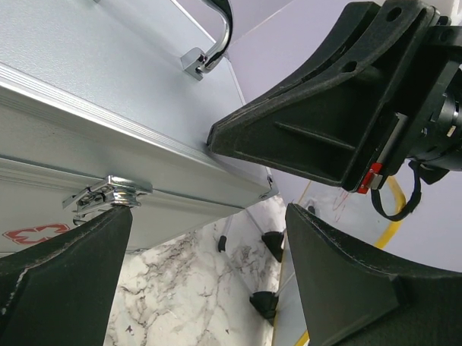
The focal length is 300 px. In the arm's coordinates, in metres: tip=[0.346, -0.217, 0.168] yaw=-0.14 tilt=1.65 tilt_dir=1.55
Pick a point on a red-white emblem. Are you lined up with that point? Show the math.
Red-white emblem: pixel (35, 234)
Spot straight below the gripper: (207, 210)
Gap right in the picture: about -0.035 m
Gap up in the picture: about 0.015 m (measured in the arm's xy plane; from this camera angle, the point appears below the landing spot)
Picture right, in the arm's axes = (cos(yaw), sin(yaw)) = (cos(-0.14), sin(-0.14)) = (0.990, -0.140)
Picture up, in the arm's axes = (-sin(yaw), cos(yaw)) = (0.140, 0.990)
Move = gap right * picture right + gap up * picture up = -0.035 * (0.990, -0.140) + 0.015 * (0.140, 0.990) = (-0.033, 0.020) m
New position = tip + move = (0.346, -0.217) + (-0.033, 0.020) = (0.313, -0.197) m
Length of the move = sqrt((-0.033)^2 + 0.020^2) = 0.039 m
Lined up (within 0.02 m)? 0.039 >= 0.02, so no
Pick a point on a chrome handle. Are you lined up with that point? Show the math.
Chrome handle: pixel (226, 34)
Spot straight below the gripper: (207, 210)
Gap right in the picture: about -0.039 m (measured in the arm's xy plane; from this camera angle, the point appears right of the landing spot)
Gap up in the picture: about 0.090 m
Picture right, in the arm's axes = (cos(yaw), sin(yaw)) = (cos(-0.14), sin(-0.14)) = (0.990, -0.140)
Picture up, in the arm's axes = (-sin(yaw), cos(yaw)) = (0.140, 0.990)
Move = gap right * picture right + gap up * picture up = -0.039 * (0.990, -0.140) + 0.090 * (0.140, 0.990) = (-0.026, 0.095) m
New position = tip + move = (0.346, -0.217) + (-0.026, 0.095) = (0.320, -0.122) m
Length of the move = sqrt((-0.026)^2 + 0.095^2) = 0.098 m
Lined up (within 0.02 m)? 0.098 >= 0.02, so no
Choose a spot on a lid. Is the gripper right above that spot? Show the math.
Lid: pixel (90, 48)
Spot straight below the gripper: (207, 210)
Gap right in the picture: about -0.084 m
Gap up in the picture: about 0.025 m
Picture right, in the arm's axes = (cos(yaw), sin(yaw)) = (cos(-0.14), sin(-0.14)) = (0.990, -0.140)
Picture up, in the arm's axes = (-sin(yaw), cos(yaw)) = (0.140, 0.990)
Move = gap right * picture right + gap up * picture up = -0.084 * (0.990, -0.140) + 0.025 * (0.140, 0.990) = (-0.080, 0.037) m
New position = tip + move = (0.346, -0.217) + (-0.080, 0.037) = (0.266, -0.180) m
Length of the move = sqrt((-0.080)^2 + 0.037^2) = 0.088 m
Lined up (within 0.02 m)? 0.088 >= 0.02, so no
